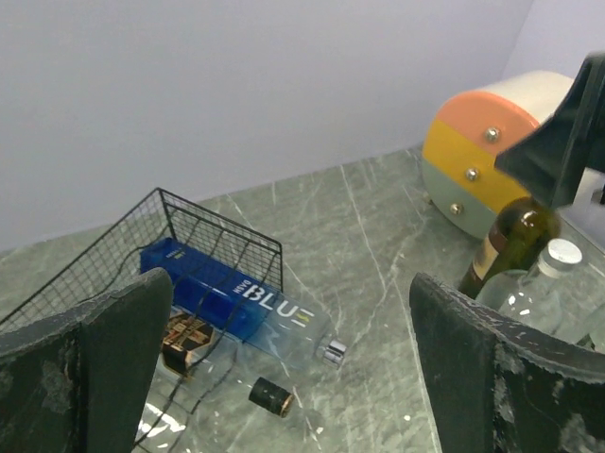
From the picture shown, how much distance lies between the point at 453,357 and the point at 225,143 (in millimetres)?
650

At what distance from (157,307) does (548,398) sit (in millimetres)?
111

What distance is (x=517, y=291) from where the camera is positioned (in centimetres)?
46.4

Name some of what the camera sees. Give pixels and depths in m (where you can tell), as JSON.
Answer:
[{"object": "rack", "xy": [221, 225]}, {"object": "dark wine bottle", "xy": [516, 241], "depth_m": 0.493}]

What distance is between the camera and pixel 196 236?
2.293ft

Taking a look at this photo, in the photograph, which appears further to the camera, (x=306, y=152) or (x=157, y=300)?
(x=306, y=152)

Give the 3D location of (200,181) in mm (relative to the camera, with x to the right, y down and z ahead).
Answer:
(-183, -81, 739)

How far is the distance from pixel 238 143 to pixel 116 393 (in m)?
0.645

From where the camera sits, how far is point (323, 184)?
807mm

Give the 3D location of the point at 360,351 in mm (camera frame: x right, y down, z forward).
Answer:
(82, 176, 571)

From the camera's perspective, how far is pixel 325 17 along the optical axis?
62.7 cm

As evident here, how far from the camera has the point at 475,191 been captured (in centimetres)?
65.2

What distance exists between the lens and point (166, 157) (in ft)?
2.223

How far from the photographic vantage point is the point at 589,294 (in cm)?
65.5

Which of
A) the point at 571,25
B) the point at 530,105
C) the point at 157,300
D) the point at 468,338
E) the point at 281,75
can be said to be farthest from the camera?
the point at 571,25

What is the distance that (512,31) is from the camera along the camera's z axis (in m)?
0.800

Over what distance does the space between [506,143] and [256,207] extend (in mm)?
424

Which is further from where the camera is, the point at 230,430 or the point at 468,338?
the point at 230,430
